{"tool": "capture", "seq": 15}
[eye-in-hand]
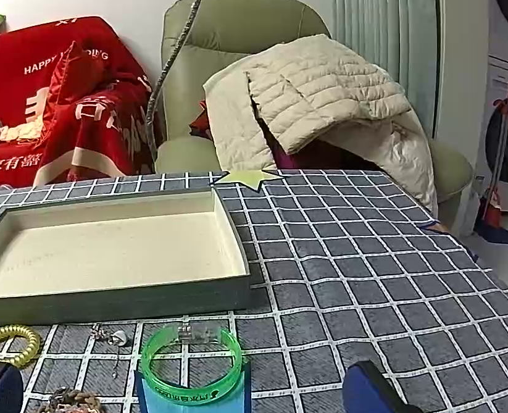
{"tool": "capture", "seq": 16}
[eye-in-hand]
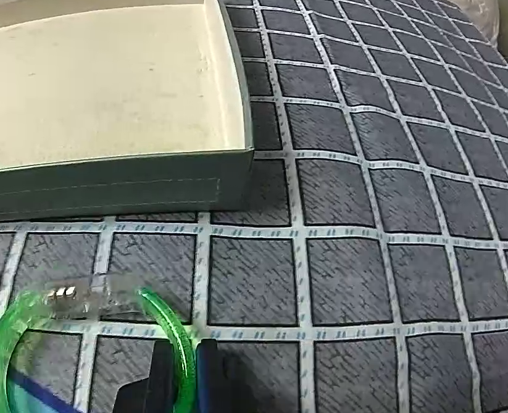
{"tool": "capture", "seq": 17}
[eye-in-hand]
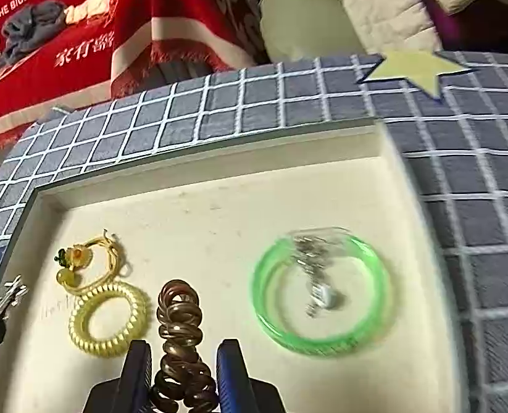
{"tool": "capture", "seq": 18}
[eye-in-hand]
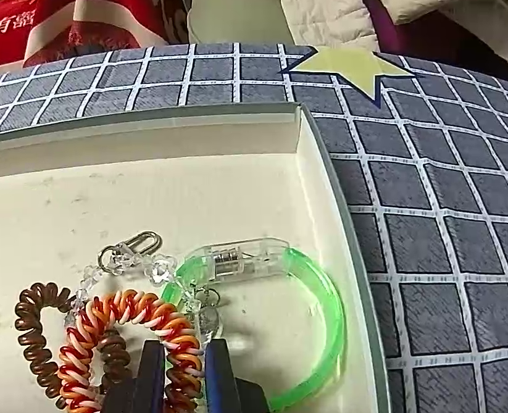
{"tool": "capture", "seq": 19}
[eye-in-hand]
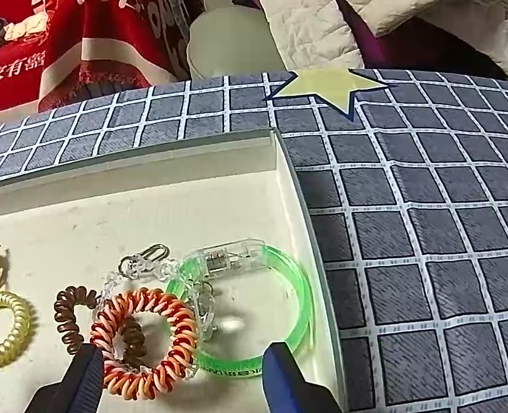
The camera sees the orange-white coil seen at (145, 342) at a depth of 17.8 centimeters.
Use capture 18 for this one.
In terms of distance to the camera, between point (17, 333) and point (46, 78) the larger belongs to point (46, 78).
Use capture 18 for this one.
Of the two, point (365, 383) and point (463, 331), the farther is point (463, 331).
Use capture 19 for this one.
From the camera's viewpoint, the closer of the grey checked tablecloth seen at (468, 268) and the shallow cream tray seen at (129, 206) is the grey checked tablecloth.
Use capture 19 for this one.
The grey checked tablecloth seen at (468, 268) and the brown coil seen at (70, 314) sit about 22.6 centimeters from each other.
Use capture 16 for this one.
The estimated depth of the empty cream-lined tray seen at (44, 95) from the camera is 18.8 centimeters.
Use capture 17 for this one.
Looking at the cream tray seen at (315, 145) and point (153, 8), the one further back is point (153, 8).
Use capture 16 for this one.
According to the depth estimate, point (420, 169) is 19.3 centimeters from the camera.
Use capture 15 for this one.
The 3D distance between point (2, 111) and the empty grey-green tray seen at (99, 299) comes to 161.4 centimeters.
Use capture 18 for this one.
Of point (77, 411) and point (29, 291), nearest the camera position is point (77, 411).
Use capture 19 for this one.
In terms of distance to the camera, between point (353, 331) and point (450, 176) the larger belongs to point (450, 176).
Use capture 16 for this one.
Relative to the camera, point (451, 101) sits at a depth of 24.4 centimeters.
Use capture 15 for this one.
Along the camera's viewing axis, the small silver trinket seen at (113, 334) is 27.2 centimeters out.
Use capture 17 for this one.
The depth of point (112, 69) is 84.3 centimeters.
